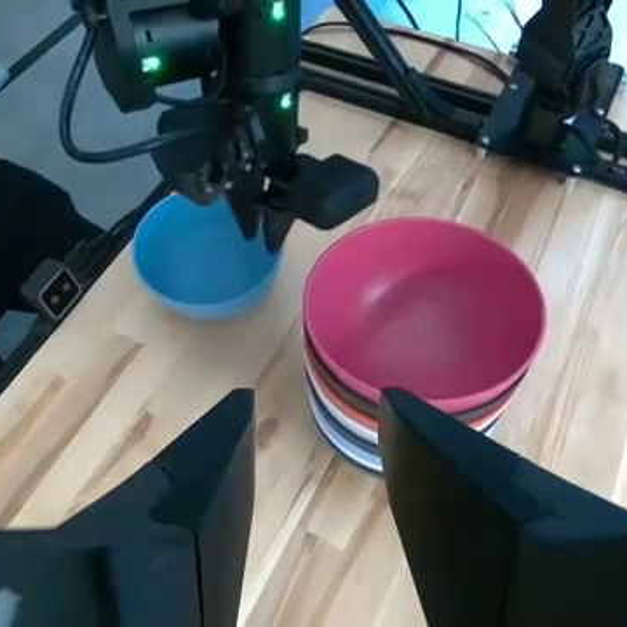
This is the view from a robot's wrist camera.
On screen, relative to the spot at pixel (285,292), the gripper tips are lower.
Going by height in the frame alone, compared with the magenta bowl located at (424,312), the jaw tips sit lower.
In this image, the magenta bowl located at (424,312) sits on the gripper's right.
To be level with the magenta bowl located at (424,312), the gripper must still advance 290 millimeters.
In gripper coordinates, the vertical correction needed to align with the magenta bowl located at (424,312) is 88 millimeters down.
